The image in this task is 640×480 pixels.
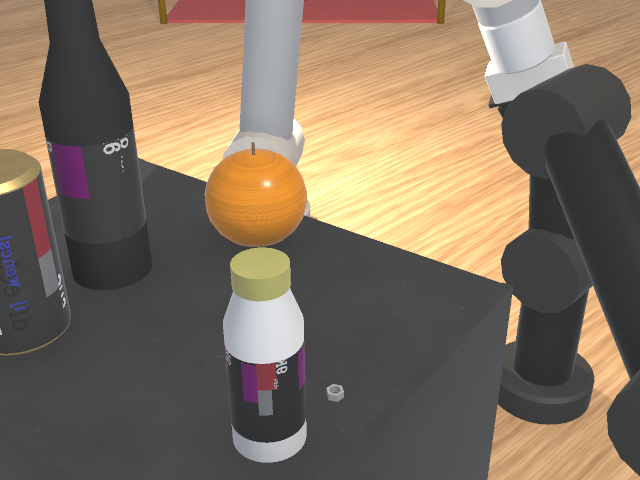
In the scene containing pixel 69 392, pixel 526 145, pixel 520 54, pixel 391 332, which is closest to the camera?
pixel 69 392

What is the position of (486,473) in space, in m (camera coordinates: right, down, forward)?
(0.142, 0.199, 0.684)

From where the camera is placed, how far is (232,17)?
83.54 inches

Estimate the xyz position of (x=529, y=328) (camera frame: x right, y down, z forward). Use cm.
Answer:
(20.5, 8.7, 78.8)

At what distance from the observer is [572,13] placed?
2.155m

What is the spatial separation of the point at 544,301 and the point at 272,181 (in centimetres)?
30.1

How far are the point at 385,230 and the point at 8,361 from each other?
0.704m

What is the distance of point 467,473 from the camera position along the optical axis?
63.7 cm

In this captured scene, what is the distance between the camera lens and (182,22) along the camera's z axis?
2109 millimetres

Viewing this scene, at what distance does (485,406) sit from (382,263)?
13.7 cm

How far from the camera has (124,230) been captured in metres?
0.576

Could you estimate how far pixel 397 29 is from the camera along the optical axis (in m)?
2.040

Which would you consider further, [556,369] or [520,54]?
[520,54]

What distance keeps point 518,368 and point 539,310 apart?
94 millimetres

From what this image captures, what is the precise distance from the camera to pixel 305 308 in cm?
57.0

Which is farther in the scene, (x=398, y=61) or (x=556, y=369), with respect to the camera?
(x=398, y=61)

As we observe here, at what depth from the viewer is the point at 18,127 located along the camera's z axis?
150.2cm
